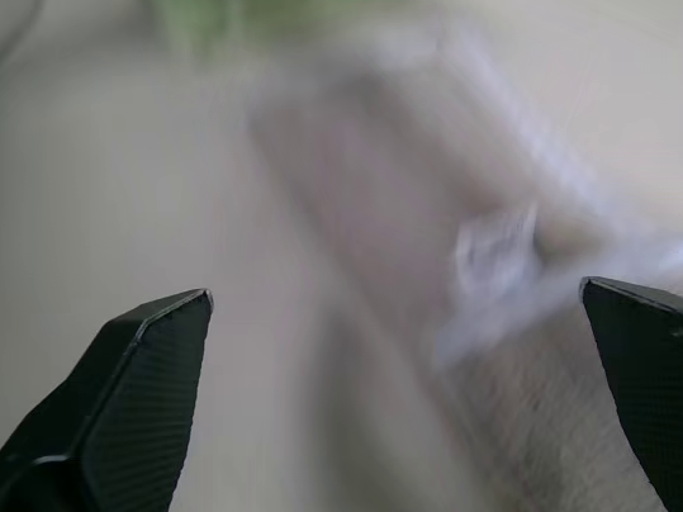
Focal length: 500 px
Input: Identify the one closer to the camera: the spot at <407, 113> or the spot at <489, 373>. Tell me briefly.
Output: The spot at <489, 373>.
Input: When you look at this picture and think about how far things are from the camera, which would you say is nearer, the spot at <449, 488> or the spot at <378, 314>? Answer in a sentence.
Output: Pretty sure it's the spot at <449, 488>.
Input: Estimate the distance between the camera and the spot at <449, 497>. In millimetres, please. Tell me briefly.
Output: 124 millimeters from the camera.
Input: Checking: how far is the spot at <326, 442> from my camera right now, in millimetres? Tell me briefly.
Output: About 135 millimeters from the camera.
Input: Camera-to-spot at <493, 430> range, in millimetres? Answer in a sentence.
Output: It's 131 millimeters away.
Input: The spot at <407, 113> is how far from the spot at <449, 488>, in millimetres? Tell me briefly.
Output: ~156 millimeters
